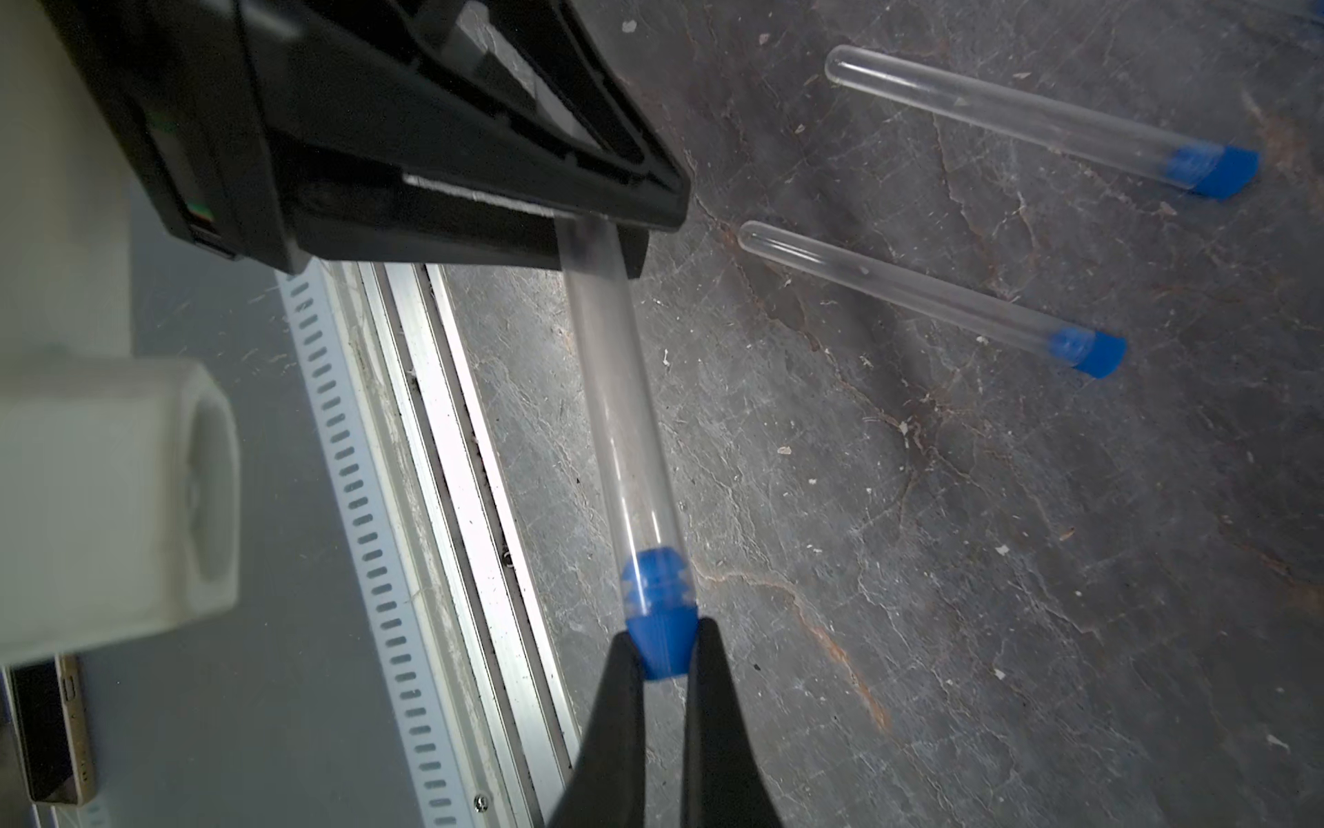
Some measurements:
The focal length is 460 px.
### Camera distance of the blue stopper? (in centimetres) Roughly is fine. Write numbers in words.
Eight centimetres

